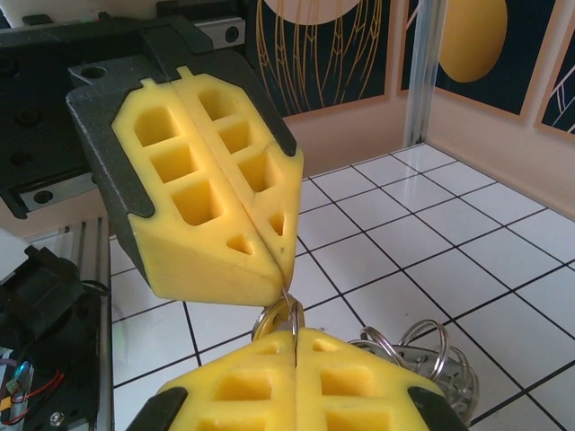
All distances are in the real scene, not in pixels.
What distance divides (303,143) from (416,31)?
0.333 metres

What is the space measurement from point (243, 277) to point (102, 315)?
481mm

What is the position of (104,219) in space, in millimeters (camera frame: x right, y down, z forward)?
(-353, 1, 683)

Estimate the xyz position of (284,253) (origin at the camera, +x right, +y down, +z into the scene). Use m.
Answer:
(-0.001, 0.009, 0.090)

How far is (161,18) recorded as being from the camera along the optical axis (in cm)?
11.7

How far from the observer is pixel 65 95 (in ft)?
0.341

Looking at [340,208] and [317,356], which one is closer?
[317,356]

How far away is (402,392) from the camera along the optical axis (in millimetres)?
61

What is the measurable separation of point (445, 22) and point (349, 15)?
0.208 m

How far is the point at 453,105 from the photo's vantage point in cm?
76.7

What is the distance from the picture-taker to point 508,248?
526 mm

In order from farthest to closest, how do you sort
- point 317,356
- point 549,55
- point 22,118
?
point 549,55 > point 22,118 > point 317,356

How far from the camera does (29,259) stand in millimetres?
358

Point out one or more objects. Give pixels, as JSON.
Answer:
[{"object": "keyring", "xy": [280, 316]}]

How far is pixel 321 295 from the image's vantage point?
487 millimetres

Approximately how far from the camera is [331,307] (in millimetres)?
469

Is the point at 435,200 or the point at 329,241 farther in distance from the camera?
the point at 435,200

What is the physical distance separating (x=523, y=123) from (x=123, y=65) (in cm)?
72.4
